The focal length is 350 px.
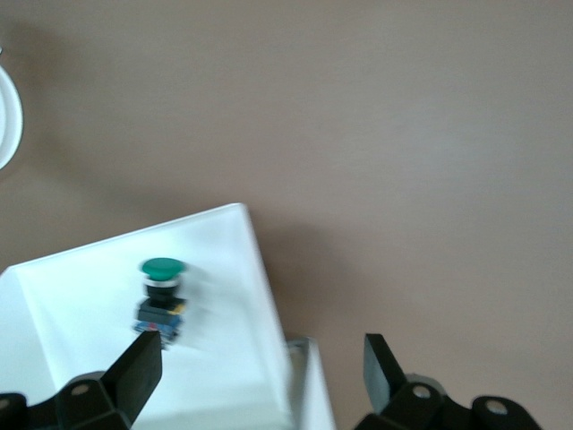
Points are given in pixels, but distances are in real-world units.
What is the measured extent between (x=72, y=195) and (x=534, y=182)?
52.4cm

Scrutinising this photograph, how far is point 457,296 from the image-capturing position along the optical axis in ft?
1.260

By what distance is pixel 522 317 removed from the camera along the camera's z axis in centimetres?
37.9

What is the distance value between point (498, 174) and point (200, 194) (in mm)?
327

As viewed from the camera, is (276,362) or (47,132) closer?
(276,362)

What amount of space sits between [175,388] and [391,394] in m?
0.359

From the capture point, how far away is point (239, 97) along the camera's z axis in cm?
38.3

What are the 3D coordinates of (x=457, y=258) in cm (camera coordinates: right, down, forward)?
(18.5, 4.6, 37.9)

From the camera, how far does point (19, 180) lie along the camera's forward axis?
16.60 inches

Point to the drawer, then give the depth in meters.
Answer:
[72,331], 0.396 meters

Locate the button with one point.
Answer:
[161, 296]

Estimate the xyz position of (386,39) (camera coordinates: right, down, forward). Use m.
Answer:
(0.102, -0.185, 0.361)

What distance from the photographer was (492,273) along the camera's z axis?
377mm

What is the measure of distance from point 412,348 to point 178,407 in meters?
0.280

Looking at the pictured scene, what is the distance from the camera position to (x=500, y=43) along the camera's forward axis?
350 millimetres

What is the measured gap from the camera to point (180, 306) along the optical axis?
0.351 m

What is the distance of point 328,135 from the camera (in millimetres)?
379

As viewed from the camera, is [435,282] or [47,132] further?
[47,132]
